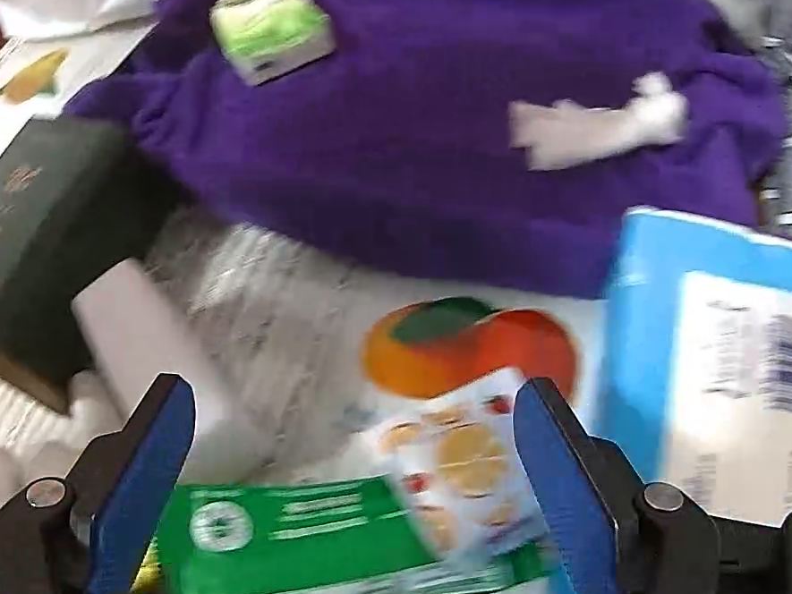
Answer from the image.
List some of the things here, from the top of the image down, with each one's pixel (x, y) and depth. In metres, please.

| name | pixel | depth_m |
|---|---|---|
| crumpled white tissue | [565, 134] | 0.244 |
| white orange packet | [451, 458] | 0.169 |

